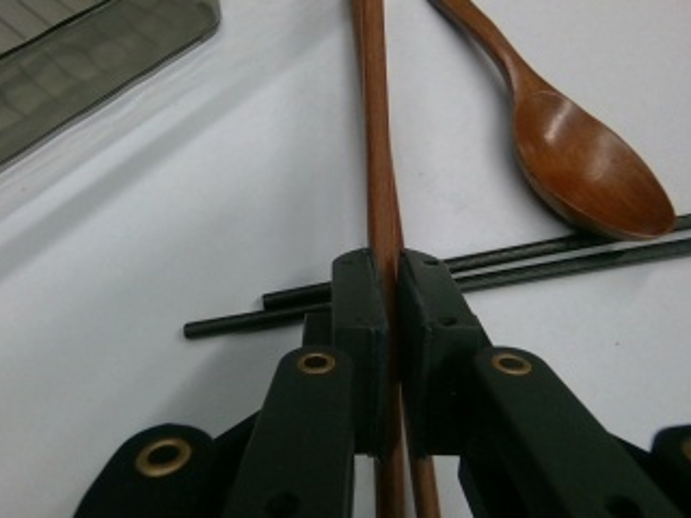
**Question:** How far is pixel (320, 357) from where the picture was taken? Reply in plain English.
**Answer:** Along the camera's viewing axis, pixel (320, 357) is 0.072 meters out.

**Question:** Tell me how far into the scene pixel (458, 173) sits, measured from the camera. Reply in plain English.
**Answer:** The photo places pixel (458, 173) at a depth of 0.165 meters.

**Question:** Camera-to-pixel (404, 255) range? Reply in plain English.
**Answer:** From the lens, pixel (404, 255) is about 0.103 meters away.

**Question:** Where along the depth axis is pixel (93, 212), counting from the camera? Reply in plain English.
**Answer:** In camera coordinates, pixel (93, 212) has a depth of 0.144 meters.

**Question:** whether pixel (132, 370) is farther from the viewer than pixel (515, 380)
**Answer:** yes

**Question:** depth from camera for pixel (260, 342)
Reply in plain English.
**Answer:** The estimated depth of pixel (260, 342) from the camera is 0.133 meters.

